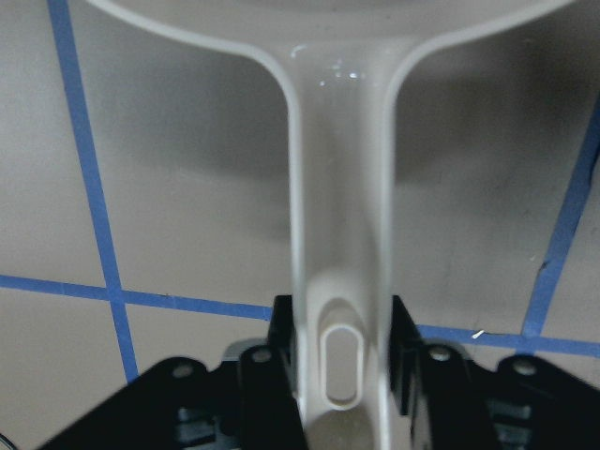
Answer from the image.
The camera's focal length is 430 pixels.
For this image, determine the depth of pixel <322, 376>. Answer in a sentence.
The camera sees pixel <322, 376> at a depth of 16.5 cm.
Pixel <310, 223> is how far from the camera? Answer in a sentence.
The z-distance from the camera to pixel <310, 223> is 17.7 cm.
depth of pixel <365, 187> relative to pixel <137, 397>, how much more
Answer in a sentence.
The range offset of pixel <365, 187> beyond pixel <137, 397> is 8.3 cm.
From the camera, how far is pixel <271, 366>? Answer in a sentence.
The range from the camera to pixel <271, 366> is 10.2 cm.
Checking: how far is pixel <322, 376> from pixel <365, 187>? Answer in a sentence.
From pixel <322, 376> to pixel <365, 187> it is 7.6 cm.
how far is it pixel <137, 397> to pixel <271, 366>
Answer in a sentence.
As the crow flies, pixel <137, 397> to pixel <271, 366> is 3.0 cm.
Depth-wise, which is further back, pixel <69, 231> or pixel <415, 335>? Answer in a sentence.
Of the two, pixel <69, 231> and pixel <415, 335>, the farther is pixel <69, 231>.
